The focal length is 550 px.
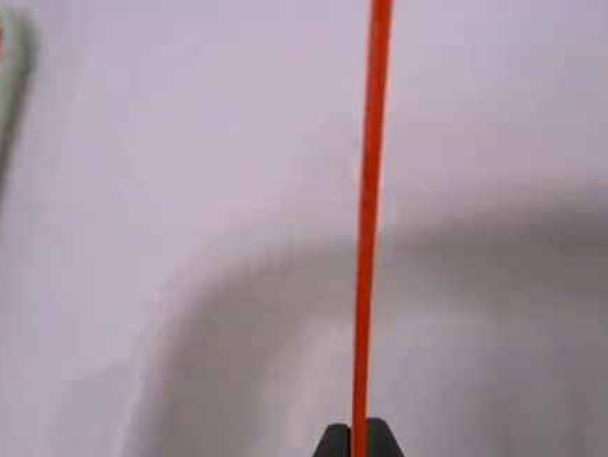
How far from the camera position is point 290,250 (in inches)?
5.36

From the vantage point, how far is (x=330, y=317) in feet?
0.510

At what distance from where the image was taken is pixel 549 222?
0.113m

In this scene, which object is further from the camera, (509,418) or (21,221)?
(21,221)

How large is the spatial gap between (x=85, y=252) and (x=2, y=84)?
9.5 centimetres

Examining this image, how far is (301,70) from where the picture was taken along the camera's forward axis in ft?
0.662

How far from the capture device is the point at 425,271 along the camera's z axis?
13.6 centimetres

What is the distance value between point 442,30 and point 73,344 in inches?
6.85

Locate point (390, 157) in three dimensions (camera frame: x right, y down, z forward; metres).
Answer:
(0.028, -0.023, 0.174)

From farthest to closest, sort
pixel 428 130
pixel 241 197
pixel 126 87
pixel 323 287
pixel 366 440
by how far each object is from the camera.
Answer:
pixel 126 87, pixel 241 197, pixel 428 130, pixel 323 287, pixel 366 440

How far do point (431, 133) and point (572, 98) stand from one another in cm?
4.2

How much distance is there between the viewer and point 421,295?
14.5 cm

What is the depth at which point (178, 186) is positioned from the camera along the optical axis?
0.211m

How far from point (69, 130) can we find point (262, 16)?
10.0cm

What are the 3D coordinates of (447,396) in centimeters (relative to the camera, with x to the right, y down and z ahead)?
(3.8, 4.4, 14.1)

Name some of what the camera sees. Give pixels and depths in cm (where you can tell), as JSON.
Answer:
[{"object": "tie", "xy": [375, 122]}, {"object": "bowl", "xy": [576, 372], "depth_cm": 12.8}]

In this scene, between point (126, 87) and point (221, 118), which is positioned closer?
point (221, 118)

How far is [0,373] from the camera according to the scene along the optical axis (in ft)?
0.736
